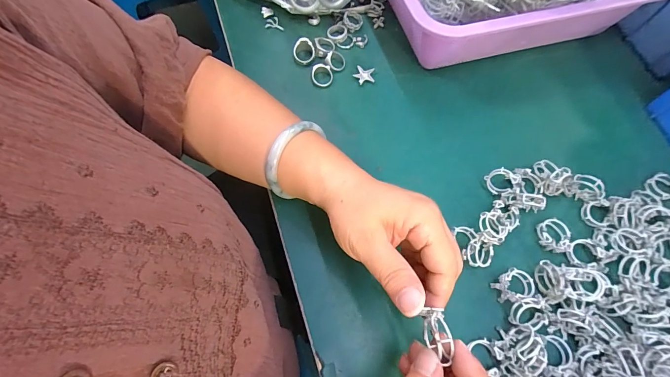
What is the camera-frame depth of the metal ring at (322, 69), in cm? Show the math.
Opposite edges: (322, 63), (322, 87)
Real span parallel to the image plane ≈ 2.7 cm
Span in the image = 87 - 63 = 24 px
Focal length ≈ 330 px
Distance from the camera = focal length · real span / span in the image = 330 · 2.7 / 24 = 37.1 cm
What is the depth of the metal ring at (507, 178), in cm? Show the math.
Opposite edges: (484, 183), (525, 183)
Real span parallel to the image plane ≈ 3.8 cm
Span in the image = 525 - 484 = 41 px
Distance from the camera = focal length · real span / span in the image = 330 · 3.8 / 41 = 30.6 cm
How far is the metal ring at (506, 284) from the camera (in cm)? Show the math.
Opposite edges: (499, 301), (533, 280)
Real span parallel to the image plane ≈ 3.4 cm
Span in the image = √((533 - 499)² + (301 - 280)²) = 40 px
Distance from the camera = focal length · real span / span in the image = 330 · 3.4 / 40 = 28.1 cm
